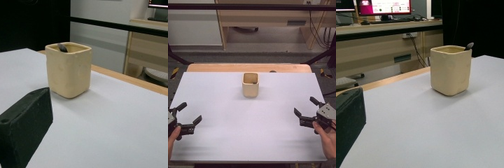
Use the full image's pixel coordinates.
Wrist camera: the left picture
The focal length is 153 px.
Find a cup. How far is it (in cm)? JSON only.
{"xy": [68, 68], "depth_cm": 30.6}
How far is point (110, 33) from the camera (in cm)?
157.2
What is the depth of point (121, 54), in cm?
159.2
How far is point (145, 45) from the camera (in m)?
1.45
